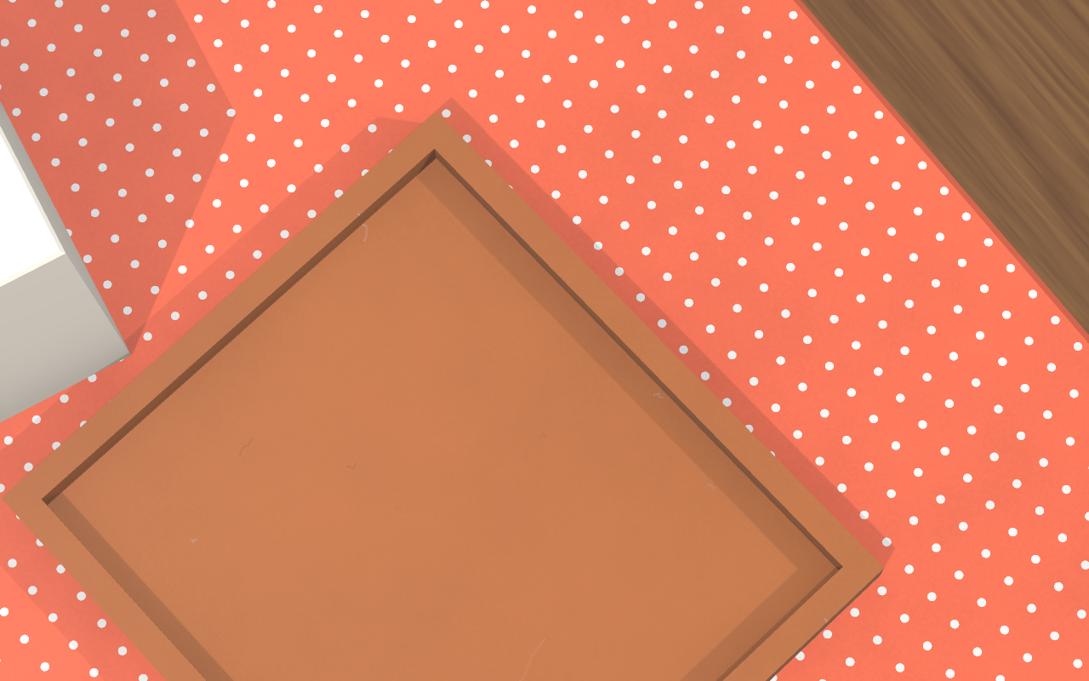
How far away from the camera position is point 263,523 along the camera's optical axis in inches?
26.85

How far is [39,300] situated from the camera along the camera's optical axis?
62.9cm

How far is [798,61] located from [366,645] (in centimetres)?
17.3

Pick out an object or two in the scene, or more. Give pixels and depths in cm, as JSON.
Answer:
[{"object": "tray", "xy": [436, 469], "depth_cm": 68.4}]

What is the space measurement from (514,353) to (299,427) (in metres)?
0.053

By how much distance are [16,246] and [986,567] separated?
23.2cm

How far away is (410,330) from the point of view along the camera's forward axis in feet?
2.273

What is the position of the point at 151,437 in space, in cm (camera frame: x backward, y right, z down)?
(-68.8, -9.1, 2.3)

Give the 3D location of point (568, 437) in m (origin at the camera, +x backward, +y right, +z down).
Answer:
(-0.686, 0.006, 0.023)

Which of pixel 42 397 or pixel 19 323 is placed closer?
pixel 19 323

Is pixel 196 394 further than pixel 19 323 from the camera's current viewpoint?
Yes

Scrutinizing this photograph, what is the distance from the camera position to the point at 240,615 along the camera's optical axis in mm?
677

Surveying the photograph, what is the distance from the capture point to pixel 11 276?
0.610 metres

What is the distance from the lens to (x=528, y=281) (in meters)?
0.695

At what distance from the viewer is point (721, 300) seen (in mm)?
696

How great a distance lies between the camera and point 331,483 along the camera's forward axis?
26.93 inches

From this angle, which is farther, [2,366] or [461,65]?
[461,65]

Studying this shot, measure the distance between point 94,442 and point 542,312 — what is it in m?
0.108
